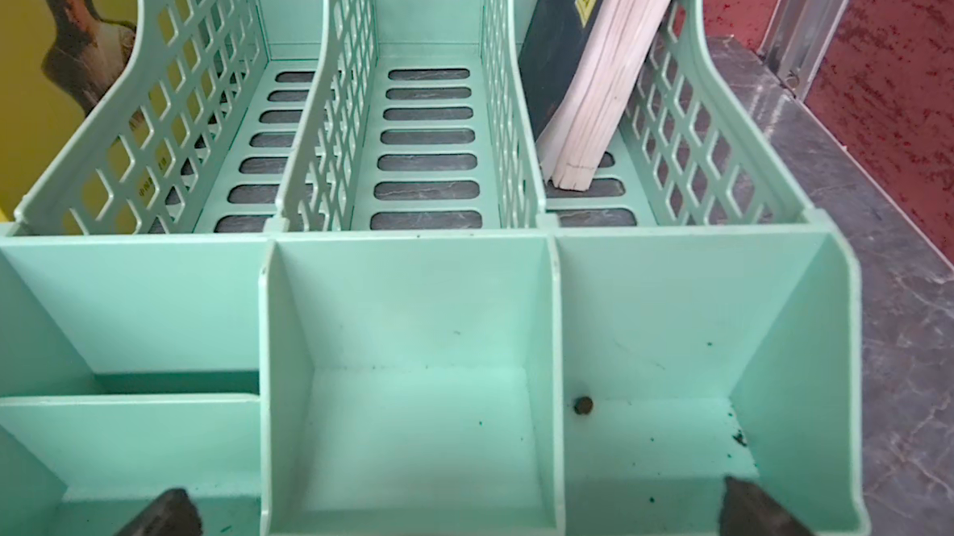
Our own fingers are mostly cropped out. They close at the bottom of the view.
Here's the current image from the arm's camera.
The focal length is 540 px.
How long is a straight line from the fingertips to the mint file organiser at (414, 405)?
Roughly 9.8 cm.
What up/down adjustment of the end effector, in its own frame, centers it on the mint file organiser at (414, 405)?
Down 5.5 cm.
